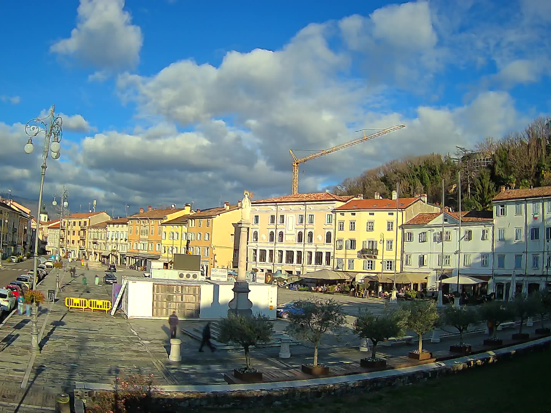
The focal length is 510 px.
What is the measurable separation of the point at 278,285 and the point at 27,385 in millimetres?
49140

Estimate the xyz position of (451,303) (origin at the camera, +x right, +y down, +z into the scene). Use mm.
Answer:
(8389, 4637, 24278)

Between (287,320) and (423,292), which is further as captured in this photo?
(423,292)

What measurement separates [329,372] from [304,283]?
44202 millimetres

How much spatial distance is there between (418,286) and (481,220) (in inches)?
425

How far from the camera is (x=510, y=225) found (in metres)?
48.6

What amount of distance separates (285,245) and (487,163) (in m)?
36.0

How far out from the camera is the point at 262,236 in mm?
70744

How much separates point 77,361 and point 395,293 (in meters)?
35.5

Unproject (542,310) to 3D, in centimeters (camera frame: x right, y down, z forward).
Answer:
(1346, 524, 2567)

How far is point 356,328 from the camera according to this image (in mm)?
19260

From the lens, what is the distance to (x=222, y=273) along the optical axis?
130ft

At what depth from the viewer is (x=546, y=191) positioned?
46.2m

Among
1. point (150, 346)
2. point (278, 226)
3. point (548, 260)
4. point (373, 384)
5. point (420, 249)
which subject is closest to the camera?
point (373, 384)

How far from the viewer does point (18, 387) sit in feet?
47.6

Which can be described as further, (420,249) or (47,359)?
(420,249)

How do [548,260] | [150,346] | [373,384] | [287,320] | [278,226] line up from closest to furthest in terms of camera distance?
[373,384], [150,346], [287,320], [548,260], [278,226]

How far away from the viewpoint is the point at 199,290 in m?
31.4

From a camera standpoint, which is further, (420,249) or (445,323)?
(420,249)

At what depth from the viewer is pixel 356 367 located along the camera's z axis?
60.3 ft

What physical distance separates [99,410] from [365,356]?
12.5m

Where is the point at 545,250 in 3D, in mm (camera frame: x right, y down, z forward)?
(24054, 3895, 45361)

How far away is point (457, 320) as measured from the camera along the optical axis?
883 inches
